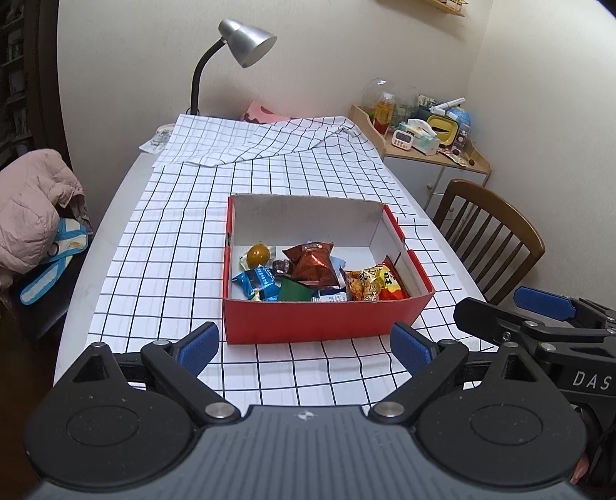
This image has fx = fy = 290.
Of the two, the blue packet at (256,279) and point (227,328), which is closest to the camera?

Point (227,328)

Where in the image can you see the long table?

(115,215)

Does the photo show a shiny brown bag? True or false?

True

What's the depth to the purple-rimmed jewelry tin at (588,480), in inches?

I can't spot any purple-rimmed jewelry tin.

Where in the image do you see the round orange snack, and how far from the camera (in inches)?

(256,254), 18.5 inches

